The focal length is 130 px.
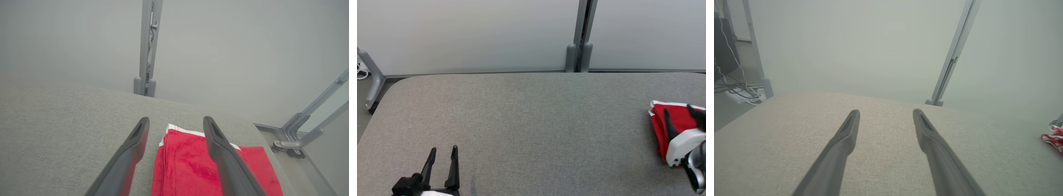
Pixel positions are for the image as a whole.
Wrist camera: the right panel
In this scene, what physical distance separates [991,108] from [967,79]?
293mm

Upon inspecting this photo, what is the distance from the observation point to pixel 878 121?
31.3 centimetres

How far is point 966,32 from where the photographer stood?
61.7 centimetres

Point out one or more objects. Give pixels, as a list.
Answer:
- garment [1053, 138]

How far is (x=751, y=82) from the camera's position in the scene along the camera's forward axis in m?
1.117

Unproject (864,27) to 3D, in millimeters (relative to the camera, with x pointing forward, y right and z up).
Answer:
(602, -107, 310)

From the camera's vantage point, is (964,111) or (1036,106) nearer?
(964,111)

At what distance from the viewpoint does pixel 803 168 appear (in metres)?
0.192

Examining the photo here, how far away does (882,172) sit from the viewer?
203mm

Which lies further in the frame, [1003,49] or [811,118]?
[1003,49]

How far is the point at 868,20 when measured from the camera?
23.14 inches

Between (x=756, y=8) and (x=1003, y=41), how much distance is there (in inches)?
45.31

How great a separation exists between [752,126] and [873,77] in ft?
1.723

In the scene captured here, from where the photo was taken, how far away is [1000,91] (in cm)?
78.9

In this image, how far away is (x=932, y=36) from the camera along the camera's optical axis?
62.5 cm

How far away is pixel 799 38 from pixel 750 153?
58.4cm

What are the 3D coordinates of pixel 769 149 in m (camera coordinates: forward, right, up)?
(0.212, -0.194, -0.089)

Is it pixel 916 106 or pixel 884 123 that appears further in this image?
pixel 916 106
